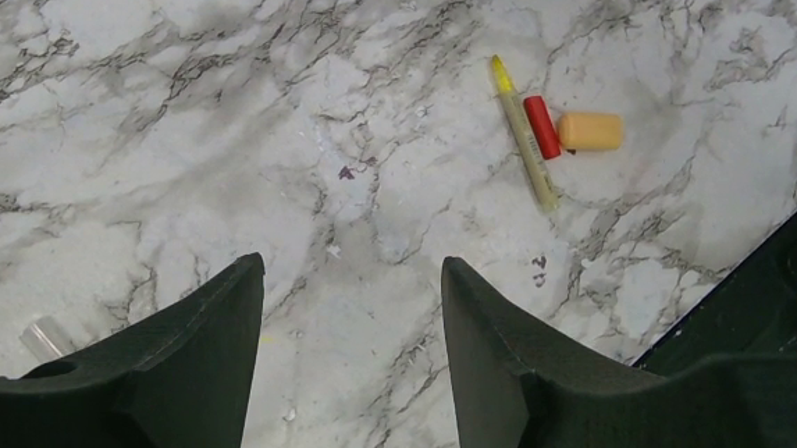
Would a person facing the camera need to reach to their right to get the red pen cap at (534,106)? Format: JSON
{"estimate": "no"}
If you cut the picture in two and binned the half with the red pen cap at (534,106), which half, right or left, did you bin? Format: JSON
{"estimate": "right"}
